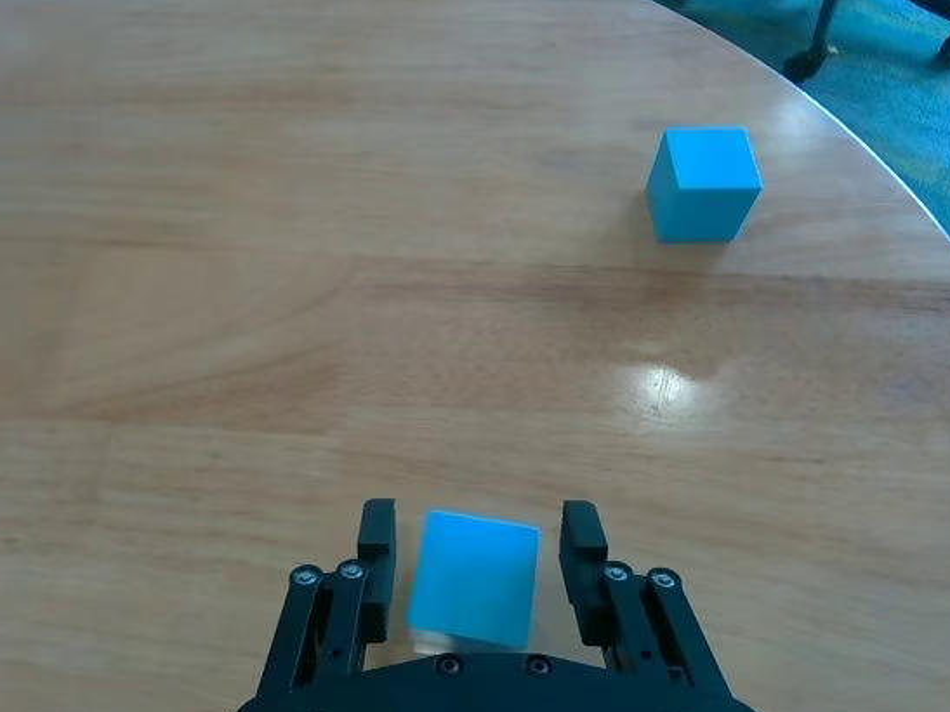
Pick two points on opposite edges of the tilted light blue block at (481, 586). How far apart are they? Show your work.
Real size ≈ 3.1 cm
Endpoints: (414, 580), (535, 592)
Size in pixels = √((535 − 414)² + (592 − 580)²) = 122 px
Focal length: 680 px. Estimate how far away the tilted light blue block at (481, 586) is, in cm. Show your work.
Depth = focal length × real size ÷ size in pixels = 680 × 3.1 ÷ 122 = 17.3 cm
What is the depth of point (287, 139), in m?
0.299
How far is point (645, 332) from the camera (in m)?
0.243
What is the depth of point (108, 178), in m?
0.290
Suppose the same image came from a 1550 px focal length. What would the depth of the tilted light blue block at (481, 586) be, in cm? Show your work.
Depth = focal length × real size ÷ size in pixels = 1550 × 3.1 ÷ 122 = 39.4 cm
